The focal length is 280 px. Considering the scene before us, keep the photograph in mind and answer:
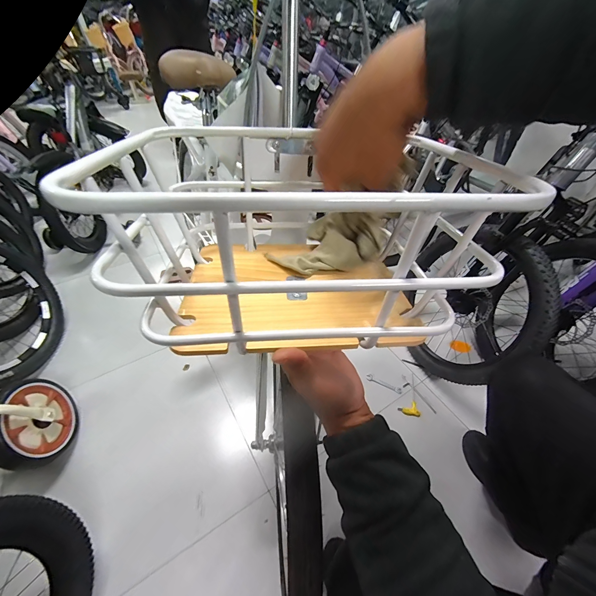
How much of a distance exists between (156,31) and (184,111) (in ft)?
3.420

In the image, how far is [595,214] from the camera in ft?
5.098

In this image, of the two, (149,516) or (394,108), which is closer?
(394,108)

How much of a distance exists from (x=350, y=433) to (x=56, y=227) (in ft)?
4.705

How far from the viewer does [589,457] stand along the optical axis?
0.439 m

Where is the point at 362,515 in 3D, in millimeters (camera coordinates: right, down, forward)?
(60, 201, 257)

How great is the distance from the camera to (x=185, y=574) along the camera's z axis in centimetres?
66.5

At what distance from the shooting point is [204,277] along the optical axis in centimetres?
33.5

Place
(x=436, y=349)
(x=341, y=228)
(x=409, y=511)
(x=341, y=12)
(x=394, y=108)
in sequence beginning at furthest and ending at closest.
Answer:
(x=341, y=12) > (x=436, y=349) > (x=341, y=228) > (x=409, y=511) > (x=394, y=108)

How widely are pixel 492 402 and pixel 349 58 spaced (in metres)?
1.821

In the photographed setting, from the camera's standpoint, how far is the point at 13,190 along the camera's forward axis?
132.1 cm

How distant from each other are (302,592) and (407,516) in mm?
185

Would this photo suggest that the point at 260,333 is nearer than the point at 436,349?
Yes

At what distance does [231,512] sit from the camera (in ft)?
2.385

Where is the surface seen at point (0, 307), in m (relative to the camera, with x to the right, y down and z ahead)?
(-1.056, 0.034, 0.988)

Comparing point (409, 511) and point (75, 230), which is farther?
point (75, 230)

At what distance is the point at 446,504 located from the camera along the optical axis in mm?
751

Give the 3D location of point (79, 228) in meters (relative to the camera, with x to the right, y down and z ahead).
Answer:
(-1.020, -0.324, 1.297)

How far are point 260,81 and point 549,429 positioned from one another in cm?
70.9

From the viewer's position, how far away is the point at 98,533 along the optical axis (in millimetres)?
690

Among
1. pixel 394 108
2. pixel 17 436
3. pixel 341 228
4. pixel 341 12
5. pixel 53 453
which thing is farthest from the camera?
pixel 341 12

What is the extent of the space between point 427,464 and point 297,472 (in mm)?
644

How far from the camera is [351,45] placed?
4.664 feet
